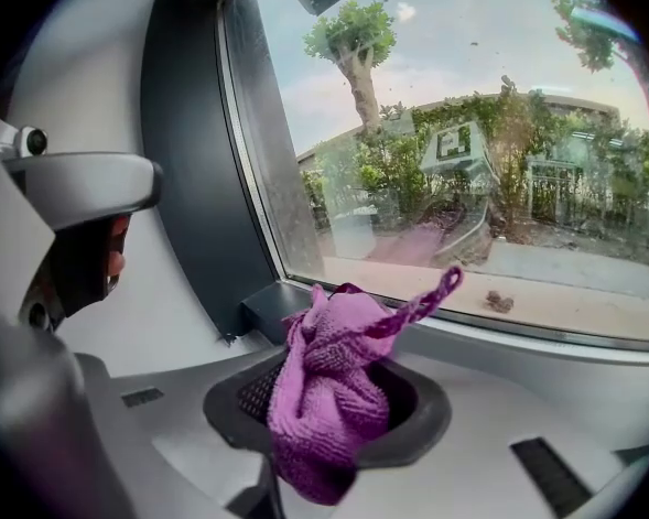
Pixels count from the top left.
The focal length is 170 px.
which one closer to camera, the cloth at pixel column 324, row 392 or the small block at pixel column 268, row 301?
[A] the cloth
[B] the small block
[A]
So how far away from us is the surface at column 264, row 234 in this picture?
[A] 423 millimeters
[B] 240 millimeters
[B]
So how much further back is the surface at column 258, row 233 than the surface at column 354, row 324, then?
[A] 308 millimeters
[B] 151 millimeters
[B]
